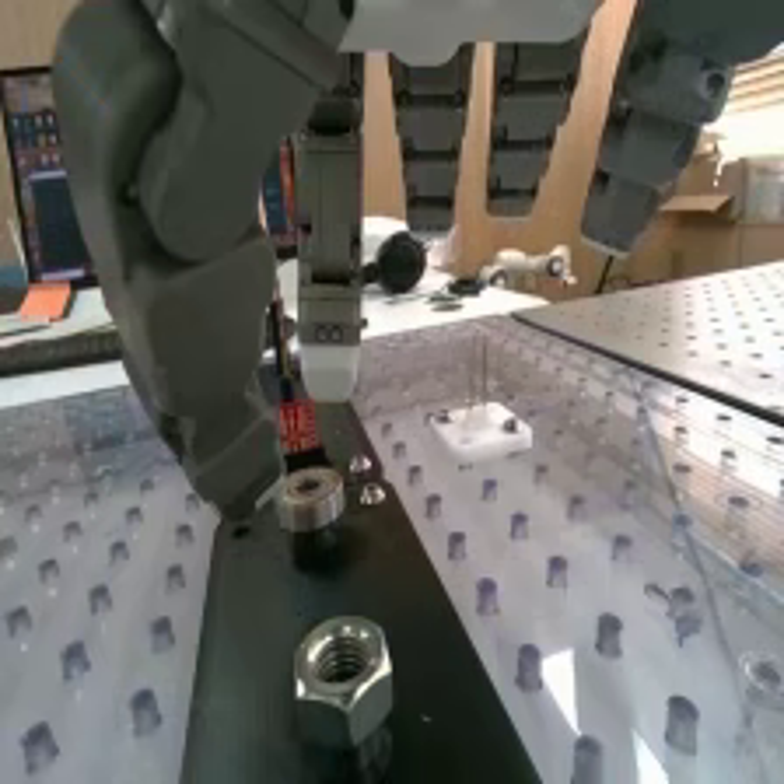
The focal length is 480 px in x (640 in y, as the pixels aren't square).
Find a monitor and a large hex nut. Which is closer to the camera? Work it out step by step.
Monitor: at (54, 250), depth ≈ 92.7 cm
Large hex nut: at (344, 666), depth ≈ 10.0 cm
Compare the depths: 10.0 < 92.7
Answer: large hex nut
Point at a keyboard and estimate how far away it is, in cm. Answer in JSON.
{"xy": [78, 348], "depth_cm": 82.3}
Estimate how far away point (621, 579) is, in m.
0.145
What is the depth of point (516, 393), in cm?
28.5
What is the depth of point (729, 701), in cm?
10.8
